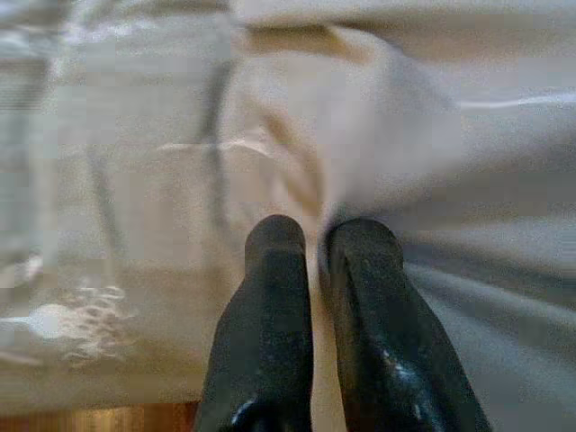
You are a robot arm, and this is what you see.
Guess how far the spot at (x=81, y=55) is from the lens. (Unit: centimeters)
=> around 25.5 cm
Distance of the spot at (x=352, y=167) from the lens, in centimeters?
=> around 9.2 cm
How much further away from here is the spot at (x=67, y=346) than the spot at (x=508, y=223), in centimeters?
=> around 12.0 cm
what depth is the spot at (x=6, y=232) at
(Unit: centimeters)
=> around 22.6 cm
what is distance of the spot at (x=45, y=63) to the camera
(Unit: centimeters)
=> around 25.6 cm
